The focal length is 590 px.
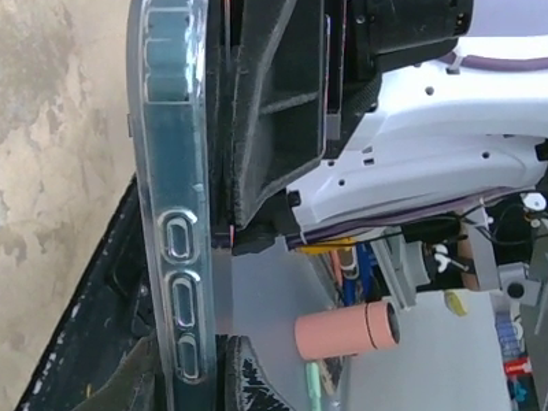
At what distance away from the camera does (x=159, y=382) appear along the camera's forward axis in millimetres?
106

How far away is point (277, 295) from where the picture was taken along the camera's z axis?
80.0cm

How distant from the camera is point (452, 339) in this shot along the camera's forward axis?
2.868m

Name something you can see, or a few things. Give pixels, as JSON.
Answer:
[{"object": "clear phone case", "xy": [178, 189]}]

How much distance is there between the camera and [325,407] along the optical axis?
33.60 inches

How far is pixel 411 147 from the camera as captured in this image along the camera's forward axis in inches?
18.05

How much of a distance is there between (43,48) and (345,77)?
28.8cm

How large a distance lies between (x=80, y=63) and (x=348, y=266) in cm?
70.5

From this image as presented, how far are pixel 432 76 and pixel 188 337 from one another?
12.06 inches

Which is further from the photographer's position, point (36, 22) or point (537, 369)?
point (537, 369)

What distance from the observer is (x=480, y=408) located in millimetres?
2585

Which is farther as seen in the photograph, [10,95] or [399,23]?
[10,95]

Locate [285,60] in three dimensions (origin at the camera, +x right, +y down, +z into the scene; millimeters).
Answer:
(3, -46, 191)

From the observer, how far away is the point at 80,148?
0.495 m

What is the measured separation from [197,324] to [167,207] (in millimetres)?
22

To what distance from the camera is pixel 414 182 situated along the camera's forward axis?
1.554 feet

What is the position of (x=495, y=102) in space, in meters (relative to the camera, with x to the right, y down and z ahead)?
(0.134, -0.063, 0.376)

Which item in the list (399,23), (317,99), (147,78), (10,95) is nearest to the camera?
(147,78)
